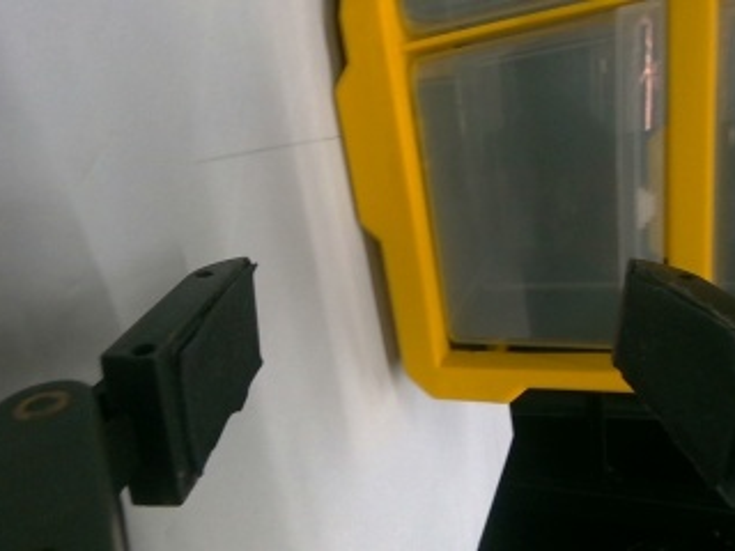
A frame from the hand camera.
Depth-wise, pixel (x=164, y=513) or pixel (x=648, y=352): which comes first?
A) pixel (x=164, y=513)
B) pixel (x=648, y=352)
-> B
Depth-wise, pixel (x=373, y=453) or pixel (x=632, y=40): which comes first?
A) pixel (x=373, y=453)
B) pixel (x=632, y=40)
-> B
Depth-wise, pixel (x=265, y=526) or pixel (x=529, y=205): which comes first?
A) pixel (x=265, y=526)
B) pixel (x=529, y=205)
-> A
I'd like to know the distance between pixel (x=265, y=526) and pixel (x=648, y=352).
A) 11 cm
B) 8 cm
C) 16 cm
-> A
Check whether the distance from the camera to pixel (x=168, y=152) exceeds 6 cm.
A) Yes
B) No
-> A
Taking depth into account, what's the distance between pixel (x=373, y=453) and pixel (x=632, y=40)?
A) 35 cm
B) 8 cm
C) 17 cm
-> C
